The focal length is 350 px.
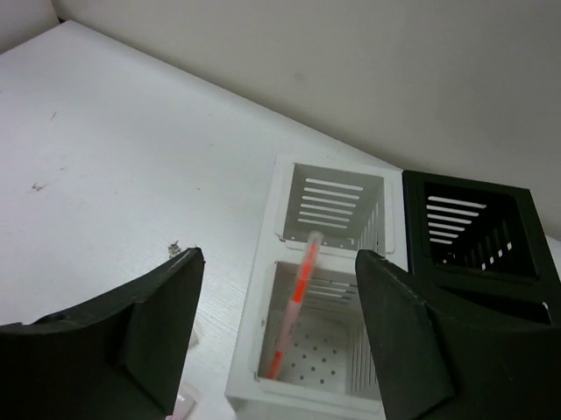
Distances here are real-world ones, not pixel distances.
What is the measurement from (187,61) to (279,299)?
1.471ft

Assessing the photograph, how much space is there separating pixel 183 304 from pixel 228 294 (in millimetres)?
234

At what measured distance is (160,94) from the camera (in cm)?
52.8

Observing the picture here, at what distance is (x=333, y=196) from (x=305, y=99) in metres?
0.221

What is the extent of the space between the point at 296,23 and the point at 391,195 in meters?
0.257

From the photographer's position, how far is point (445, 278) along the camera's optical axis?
0.233 meters

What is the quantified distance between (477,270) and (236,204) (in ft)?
0.870

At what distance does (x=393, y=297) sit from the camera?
99mm

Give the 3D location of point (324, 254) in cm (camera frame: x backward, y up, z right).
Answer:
(-23.9, -3.2, 3.3)

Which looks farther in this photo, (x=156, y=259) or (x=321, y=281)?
(x=156, y=259)

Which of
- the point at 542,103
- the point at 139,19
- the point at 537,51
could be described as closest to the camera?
the point at 537,51

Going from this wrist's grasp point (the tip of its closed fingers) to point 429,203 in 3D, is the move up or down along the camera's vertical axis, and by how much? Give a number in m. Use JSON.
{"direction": "up", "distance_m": 0.025}

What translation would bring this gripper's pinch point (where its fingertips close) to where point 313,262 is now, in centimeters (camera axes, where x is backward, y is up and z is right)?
(-8.6, -1.6, 2.4)

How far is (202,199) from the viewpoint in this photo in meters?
0.420

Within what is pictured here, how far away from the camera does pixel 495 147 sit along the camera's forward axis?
38.1cm

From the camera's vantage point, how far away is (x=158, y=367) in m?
0.100

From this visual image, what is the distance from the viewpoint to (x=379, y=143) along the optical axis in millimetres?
465

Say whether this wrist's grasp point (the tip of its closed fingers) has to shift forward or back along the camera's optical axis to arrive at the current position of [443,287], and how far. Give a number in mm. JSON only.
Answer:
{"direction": "forward", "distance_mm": 82}

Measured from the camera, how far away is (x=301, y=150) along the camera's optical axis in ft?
1.556

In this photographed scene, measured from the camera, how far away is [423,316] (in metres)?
0.078

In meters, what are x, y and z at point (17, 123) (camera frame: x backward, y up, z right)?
(-0.477, 0.119, -0.363)

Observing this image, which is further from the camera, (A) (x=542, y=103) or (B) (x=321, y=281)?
(A) (x=542, y=103)

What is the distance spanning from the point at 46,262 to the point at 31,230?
50 mm

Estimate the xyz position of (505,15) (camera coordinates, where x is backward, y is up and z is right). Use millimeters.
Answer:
(-295, 167, 197)

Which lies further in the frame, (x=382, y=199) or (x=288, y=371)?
(x=288, y=371)

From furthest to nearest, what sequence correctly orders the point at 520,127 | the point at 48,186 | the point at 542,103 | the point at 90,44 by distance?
the point at 90,44 → the point at 48,186 → the point at 520,127 → the point at 542,103

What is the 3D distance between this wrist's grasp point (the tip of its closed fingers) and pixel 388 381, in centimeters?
6.5
